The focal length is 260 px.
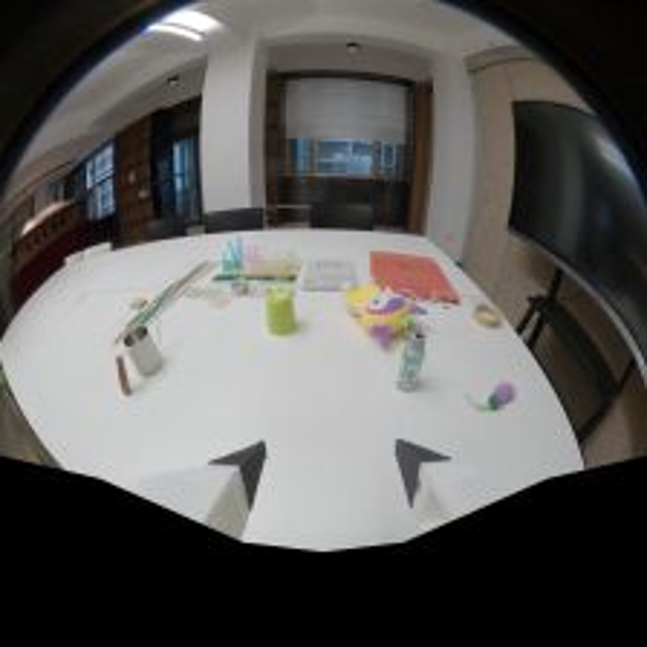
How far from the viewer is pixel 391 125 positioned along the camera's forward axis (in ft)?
11.22

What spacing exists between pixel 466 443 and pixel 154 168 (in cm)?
630.6

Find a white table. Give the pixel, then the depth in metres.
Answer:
(333, 420), 0.403 metres

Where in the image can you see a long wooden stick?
(163,301)

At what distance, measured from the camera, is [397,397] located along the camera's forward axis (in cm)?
44.4

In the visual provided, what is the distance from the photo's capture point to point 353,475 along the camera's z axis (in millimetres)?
321

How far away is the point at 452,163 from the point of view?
2159 millimetres

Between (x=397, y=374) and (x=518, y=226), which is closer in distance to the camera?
(x=397, y=374)

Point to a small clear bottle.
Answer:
(411, 362)

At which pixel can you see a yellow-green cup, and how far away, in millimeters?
(281, 310), 555 millimeters

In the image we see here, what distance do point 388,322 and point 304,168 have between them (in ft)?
15.34

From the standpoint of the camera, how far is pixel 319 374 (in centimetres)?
49.1

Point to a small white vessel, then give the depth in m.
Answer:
(142,350), 0.431 m

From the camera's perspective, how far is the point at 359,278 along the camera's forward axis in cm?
85.4

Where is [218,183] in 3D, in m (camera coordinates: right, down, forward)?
(-1.220, -1.643, 2.396)

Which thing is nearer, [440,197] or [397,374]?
[397,374]

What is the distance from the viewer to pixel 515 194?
1161mm

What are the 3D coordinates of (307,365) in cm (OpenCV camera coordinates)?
(-3.3, 8.2, 51.2)

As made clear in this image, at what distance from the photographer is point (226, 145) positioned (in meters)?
2.12

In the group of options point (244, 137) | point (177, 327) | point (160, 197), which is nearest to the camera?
point (177, 327)

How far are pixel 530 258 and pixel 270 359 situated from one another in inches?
86.00

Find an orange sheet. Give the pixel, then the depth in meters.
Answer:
(414, 275), 0.860 meters

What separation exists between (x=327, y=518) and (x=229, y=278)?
78.3 centimetres
